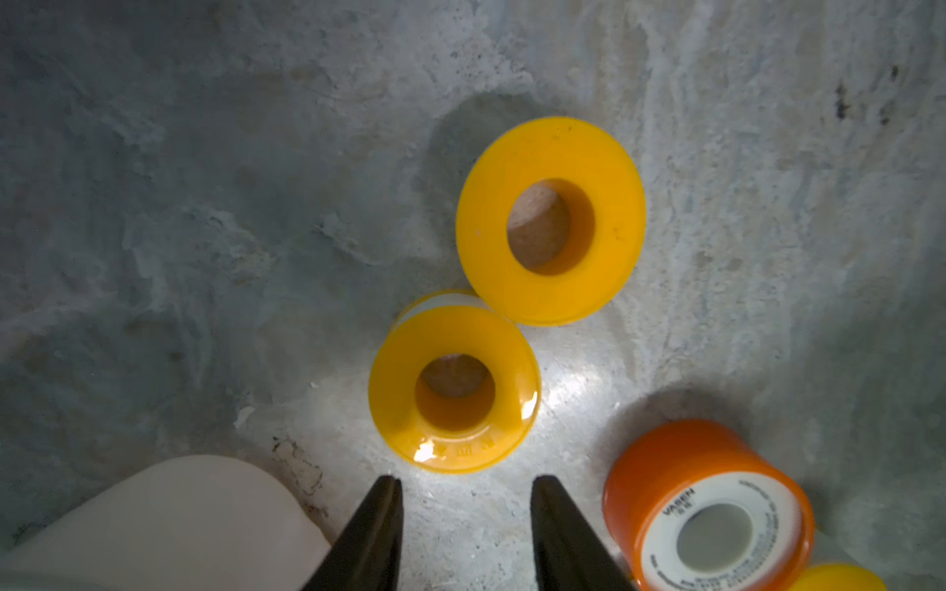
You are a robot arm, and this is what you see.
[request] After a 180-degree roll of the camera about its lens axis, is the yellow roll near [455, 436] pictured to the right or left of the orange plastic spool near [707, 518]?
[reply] right
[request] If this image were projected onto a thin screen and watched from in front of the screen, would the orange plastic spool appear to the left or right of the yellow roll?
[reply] right
